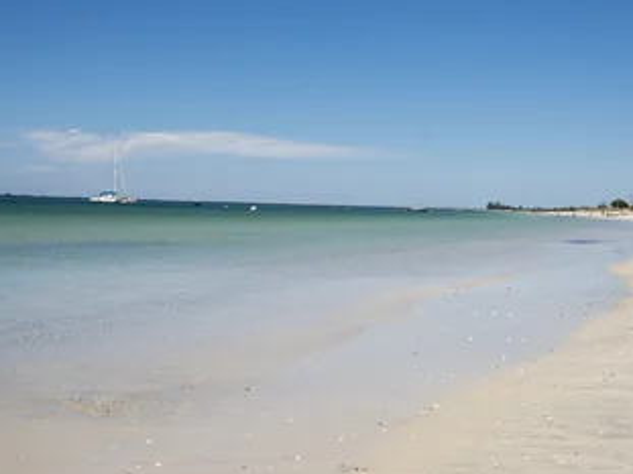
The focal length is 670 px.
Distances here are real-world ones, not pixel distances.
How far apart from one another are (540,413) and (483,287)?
526 inches

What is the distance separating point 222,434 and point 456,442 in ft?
8.44

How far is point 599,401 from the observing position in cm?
804

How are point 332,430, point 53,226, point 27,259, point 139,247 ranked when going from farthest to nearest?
point 53,226
point 139,247
point 27,259
point 332,430

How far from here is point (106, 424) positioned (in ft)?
27.3

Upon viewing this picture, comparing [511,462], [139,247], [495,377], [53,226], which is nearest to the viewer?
[511,462]

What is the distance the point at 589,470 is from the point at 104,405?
5964mm

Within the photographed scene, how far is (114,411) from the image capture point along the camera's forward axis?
8814 mm

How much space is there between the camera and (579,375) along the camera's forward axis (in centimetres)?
943

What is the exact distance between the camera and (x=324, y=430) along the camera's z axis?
773 centimetres

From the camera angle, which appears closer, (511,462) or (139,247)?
(511,462)

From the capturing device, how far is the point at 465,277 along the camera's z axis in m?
24.2

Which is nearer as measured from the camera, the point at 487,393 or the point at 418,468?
the point at 418,468

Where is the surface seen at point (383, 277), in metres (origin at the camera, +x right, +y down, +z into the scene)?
(2.52, 1.49, 24.53)

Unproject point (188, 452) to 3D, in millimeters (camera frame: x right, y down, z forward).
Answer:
(-1237, 2170, 7208)

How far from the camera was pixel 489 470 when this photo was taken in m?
6.15

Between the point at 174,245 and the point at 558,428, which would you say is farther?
the point at 174,245

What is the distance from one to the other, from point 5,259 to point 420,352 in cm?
2355

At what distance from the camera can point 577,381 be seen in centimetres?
908

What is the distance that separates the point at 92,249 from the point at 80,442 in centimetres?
3115

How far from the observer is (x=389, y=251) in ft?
129

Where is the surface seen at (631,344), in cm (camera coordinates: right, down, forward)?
(561, 194, 1129)

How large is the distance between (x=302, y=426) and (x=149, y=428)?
170cm
